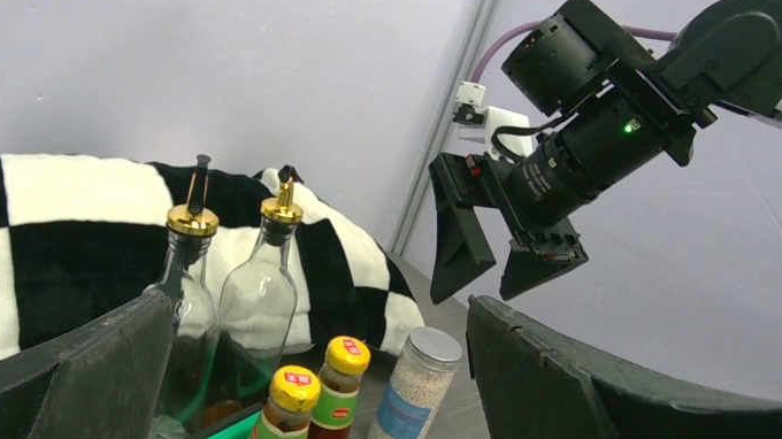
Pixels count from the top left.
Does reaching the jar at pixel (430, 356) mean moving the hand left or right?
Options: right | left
right

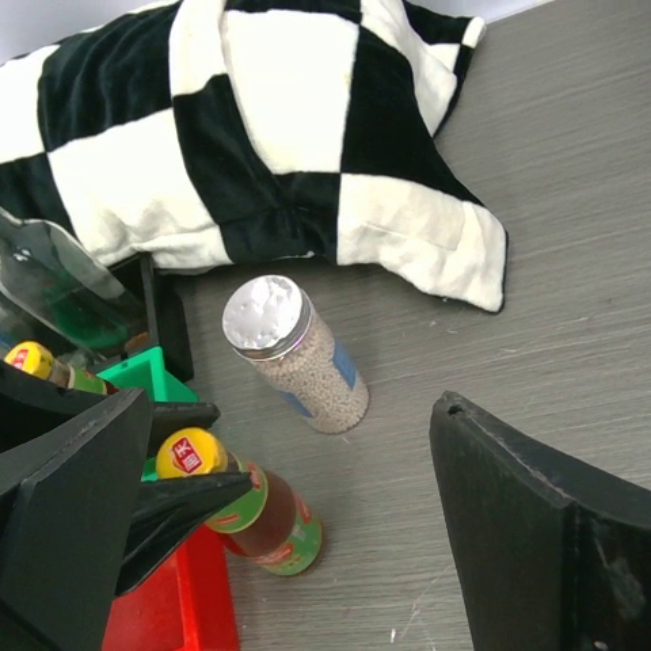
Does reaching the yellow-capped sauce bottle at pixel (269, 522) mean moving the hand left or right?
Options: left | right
left

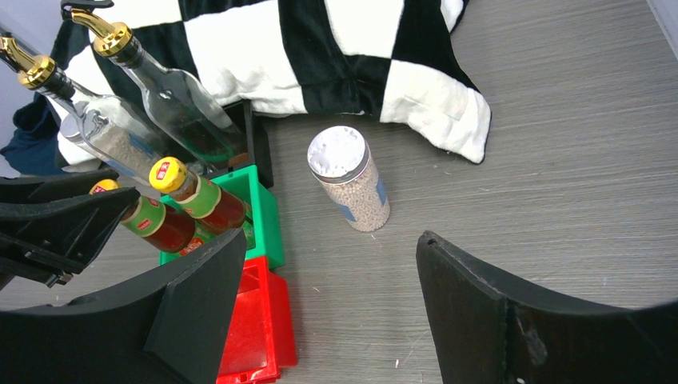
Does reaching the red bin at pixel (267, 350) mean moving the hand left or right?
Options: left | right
left

